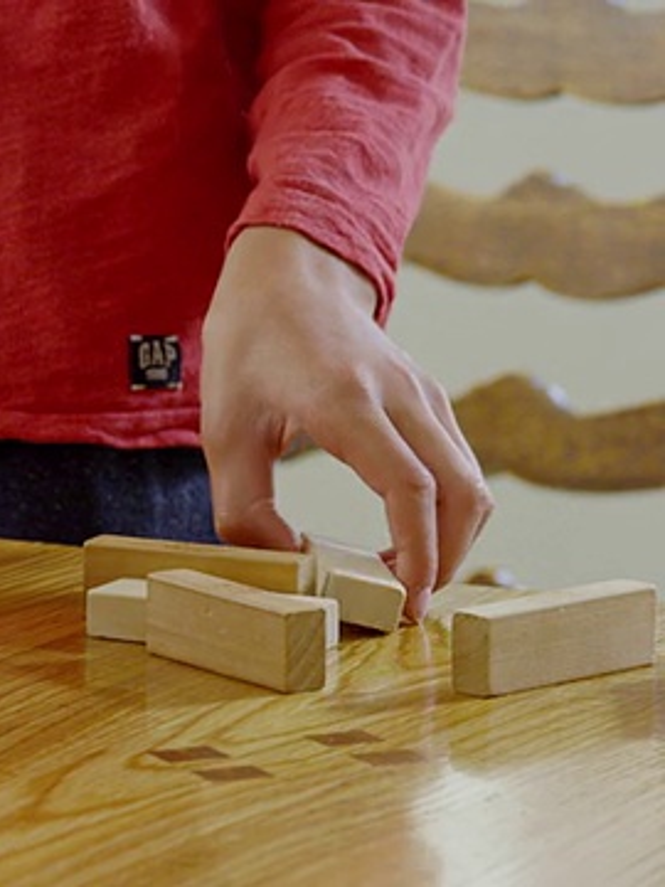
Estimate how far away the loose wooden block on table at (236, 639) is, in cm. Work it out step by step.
Opposite edges: (146, 609), (329, 655)
Physical size ≈ 6.1 cm
Apparent size = √((329 - 146)² + (655 - 609)²) = 189 px
Focal length ≈ 3970 px
Depth = focal length × physical size / apparent size = 3970 × 6.1 / 189 = 128.1 cm
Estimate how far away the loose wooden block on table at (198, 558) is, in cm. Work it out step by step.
Opposite edges: (83, 562), (315, 566)
Physical size ≈ 8.0 cm
Apparent size = √((315 - 83)² + (566 - 562)²) = 232 px
Depth = focal length × physical size / apparent size = 3970 × 8.0 / 232 = 136.9 cm
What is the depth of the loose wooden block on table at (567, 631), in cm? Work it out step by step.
Opposite edges: (450, 658), (657, 617)
Physical size ≈ 6.9 cm
Apparent size = √((657 - 450)² + (658 - 617)²) = 211 px
Depth = focal length × physical size / apparent size = 3970 × 6.9 / 211 = 129.8 cm
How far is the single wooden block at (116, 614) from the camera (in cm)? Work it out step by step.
Opposite edges: (121, 578), (121, 641)
Physical size ≈ 2.1 cm
Apparent size = 641 - 578 = 63 px
Depth = focal length × physical size / apparent size = 3970 × 2.1 / 63 = 132.3 cm
